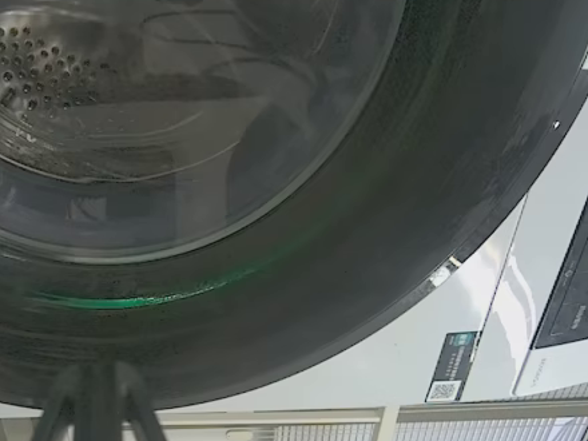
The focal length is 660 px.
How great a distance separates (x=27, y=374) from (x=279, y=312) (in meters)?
0.15

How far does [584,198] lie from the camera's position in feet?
1.45

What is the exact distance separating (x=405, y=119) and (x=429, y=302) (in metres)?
0.15

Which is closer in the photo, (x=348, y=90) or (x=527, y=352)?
(x=348, y=90)

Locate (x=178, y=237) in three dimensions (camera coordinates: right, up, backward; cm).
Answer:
(-6.5, -0.9, -37.4)

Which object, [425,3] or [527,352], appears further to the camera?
[527,352]

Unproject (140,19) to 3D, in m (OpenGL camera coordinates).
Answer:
(-0.079, 0.107, -0.343)

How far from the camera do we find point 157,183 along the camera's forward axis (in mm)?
377

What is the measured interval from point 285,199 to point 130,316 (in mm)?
110

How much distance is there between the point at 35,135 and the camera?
0.36m

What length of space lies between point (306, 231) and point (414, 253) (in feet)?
0.18

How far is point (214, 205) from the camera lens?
1.244 feet

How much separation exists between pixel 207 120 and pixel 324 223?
0.09 m

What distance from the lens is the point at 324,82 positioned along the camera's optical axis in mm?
362

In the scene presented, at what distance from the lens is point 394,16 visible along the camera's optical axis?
0.34 m

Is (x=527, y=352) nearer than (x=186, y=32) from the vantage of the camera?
No

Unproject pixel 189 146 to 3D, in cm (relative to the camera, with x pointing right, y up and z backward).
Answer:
(-5.8, 4.3, -37.5)

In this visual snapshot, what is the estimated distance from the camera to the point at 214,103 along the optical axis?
368 mm

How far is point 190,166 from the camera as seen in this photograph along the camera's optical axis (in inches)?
14.87

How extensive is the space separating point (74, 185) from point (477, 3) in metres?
0.22

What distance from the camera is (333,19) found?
34.9cm
